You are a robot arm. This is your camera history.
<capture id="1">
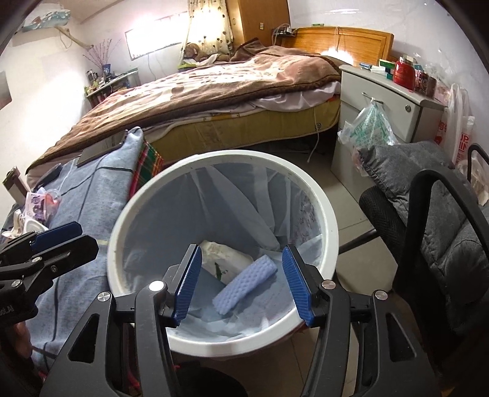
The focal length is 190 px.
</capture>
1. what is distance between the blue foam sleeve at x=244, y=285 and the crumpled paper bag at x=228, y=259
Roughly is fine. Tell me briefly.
Roughly 2in in a straight line.
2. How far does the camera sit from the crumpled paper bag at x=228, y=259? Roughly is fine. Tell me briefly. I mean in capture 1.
Looks like 11in.
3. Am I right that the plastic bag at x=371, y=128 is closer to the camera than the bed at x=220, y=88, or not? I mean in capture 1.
Yes
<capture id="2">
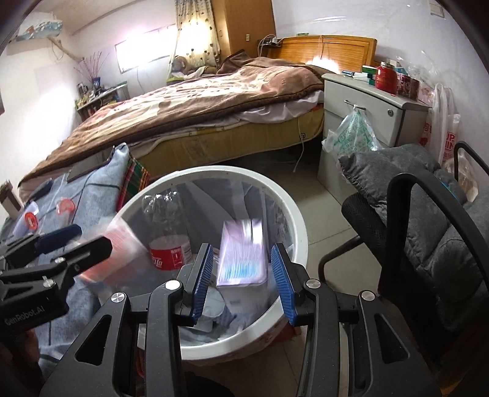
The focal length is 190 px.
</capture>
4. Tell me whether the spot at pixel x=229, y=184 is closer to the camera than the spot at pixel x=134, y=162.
Yes
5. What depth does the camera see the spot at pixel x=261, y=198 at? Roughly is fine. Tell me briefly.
Close to 10in.
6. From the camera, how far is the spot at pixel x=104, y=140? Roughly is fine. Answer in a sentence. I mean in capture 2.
Its depth is about 25in.
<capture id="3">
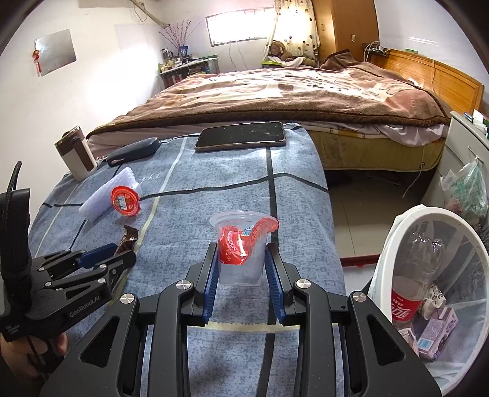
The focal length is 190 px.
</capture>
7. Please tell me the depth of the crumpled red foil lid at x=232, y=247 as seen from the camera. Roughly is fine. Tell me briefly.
Looks like 4in.
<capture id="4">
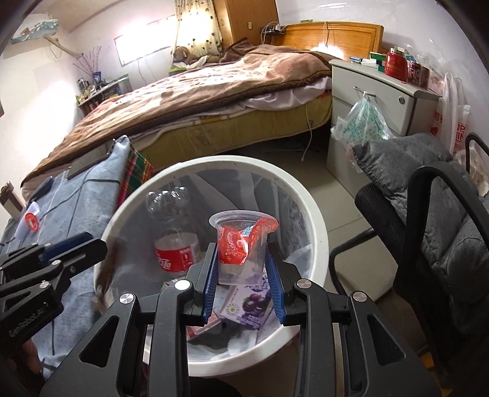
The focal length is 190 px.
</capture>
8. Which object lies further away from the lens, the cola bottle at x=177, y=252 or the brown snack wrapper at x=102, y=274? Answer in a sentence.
The cola bottle is the farther one.
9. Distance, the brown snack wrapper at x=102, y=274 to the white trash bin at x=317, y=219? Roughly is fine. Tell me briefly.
approx 9in
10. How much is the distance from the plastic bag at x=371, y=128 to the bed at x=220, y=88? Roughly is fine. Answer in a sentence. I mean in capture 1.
That's roughly 26in.
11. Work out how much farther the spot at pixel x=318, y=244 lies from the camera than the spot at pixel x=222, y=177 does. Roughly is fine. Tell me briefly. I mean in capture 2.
Looks like 18in.
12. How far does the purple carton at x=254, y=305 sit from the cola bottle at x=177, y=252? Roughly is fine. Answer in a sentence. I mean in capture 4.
I get 4in.
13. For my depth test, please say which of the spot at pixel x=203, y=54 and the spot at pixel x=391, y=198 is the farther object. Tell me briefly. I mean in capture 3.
Probably the spot at pixel x=203, y=54.
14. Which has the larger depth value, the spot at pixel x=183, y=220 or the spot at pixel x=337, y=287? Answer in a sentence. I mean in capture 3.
The spot at pixel x=183, y=220 is the farther one.
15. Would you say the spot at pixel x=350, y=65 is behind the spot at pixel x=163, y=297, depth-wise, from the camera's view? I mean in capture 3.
Yes
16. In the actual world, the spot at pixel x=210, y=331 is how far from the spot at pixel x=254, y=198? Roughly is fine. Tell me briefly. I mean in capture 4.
approx 7in
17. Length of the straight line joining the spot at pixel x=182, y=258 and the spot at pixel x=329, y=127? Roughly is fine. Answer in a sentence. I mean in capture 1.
That's roughly 32in.
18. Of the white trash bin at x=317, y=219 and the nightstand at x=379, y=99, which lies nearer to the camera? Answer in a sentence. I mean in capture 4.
That would be the white trash bin.
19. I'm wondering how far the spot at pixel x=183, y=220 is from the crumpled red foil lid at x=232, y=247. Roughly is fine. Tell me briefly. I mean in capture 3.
Approximately 5in.
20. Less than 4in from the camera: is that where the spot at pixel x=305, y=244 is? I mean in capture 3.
No
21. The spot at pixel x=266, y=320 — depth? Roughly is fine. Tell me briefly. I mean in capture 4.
Roughly 7in from the viewpoint.
